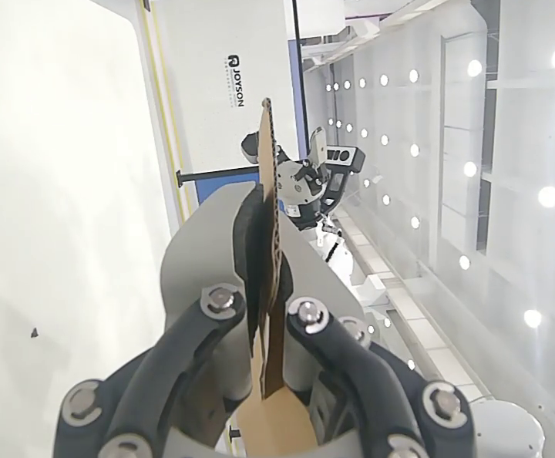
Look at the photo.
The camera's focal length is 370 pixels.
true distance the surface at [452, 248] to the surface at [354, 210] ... 283 cm.
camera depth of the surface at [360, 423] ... 7 cm.
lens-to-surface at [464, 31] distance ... 521 cm.
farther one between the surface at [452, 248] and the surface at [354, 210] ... The surface at [354, 210].
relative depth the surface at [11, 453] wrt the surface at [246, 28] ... -252 cm.
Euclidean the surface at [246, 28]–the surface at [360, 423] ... 312 cm.
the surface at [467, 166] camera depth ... 564 cm.
